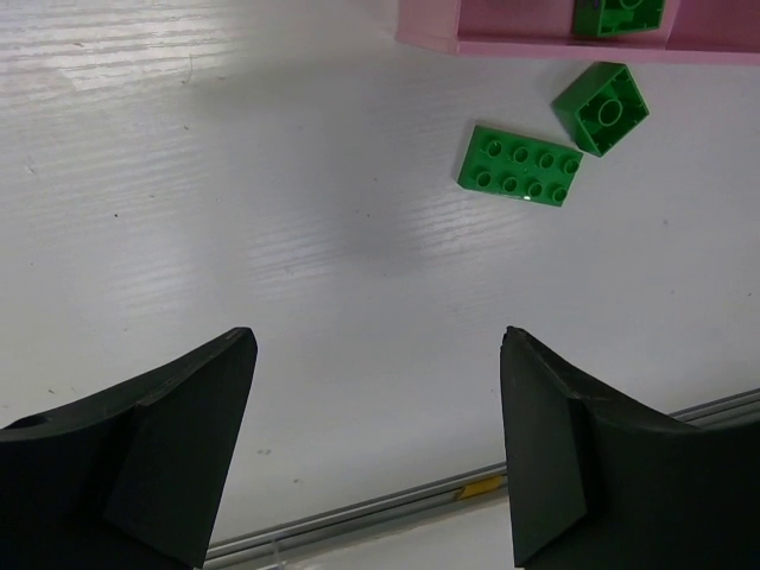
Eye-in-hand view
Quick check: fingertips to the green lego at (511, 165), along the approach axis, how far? 12.3 cm from the fingertips.
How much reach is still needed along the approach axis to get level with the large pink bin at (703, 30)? Still 16.6 cm.
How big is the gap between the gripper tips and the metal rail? 30.5 cm in a straight line.
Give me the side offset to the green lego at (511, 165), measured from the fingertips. That's 7.4 cm to the right.
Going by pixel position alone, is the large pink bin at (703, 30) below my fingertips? No.
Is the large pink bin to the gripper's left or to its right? Right, judging by the image.
